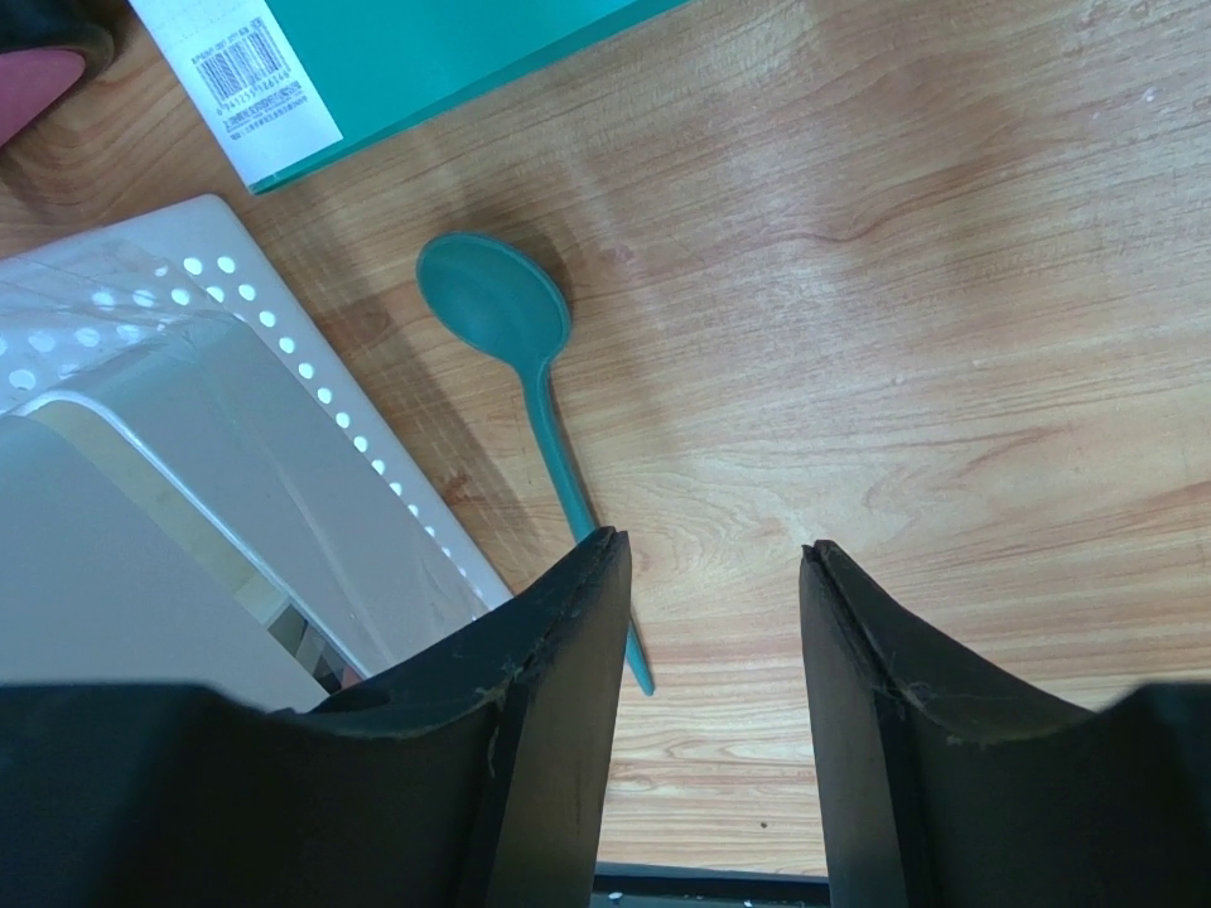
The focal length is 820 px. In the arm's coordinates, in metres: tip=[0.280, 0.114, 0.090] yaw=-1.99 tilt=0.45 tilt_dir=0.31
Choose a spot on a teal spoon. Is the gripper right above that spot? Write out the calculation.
Teal spoon: at (493, 298)
Where the gripper would land: (808, 368)
Error right in the picture: about -0.083 m
Error up in the picture: about 0.015 m
Picture right, in the arm's axes = (cos(yaw), sin(yaw)) = (cos(-1.99), sin(-1.99)) = (-0.407, -0.913)
Picture up, in the arm's axes = (-sin(yaw), cos(yaw)) = (0.913, -0.407)
Move = error right * picture right + error up * picture up = -0.083 * (-0.407, -0.913) + 0.015 * (0.913, -0.407) = (0.047, 0.070) m
Goal = tip + move = (0.280, 0.114) + (0.047, 0.070) = (0.327, 0.184) m
Distance to move = sqrt(0.047^2 + 0.070^2) = 0.084 m
Lined up (within 0.02 m)? 0.084 >= 0.02, so no
